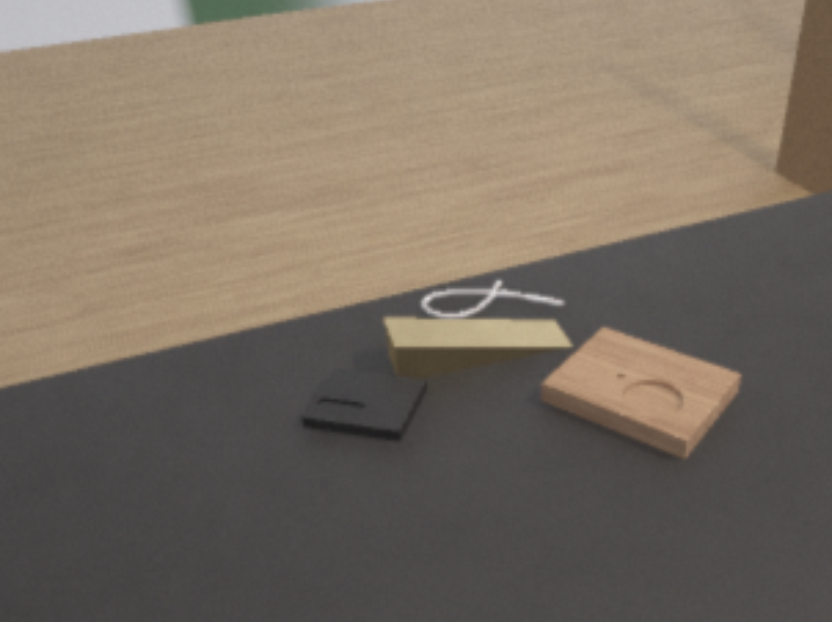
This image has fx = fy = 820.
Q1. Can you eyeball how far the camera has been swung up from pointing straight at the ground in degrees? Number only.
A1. 58

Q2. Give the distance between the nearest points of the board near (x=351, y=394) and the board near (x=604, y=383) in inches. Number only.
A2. 4.2

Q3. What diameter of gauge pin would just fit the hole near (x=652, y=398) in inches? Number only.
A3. 2.1

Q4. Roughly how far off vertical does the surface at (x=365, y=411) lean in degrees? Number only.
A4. 86

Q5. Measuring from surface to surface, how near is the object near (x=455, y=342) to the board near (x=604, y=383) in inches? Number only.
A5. 0.8

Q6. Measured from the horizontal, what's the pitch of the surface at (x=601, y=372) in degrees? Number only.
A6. 0

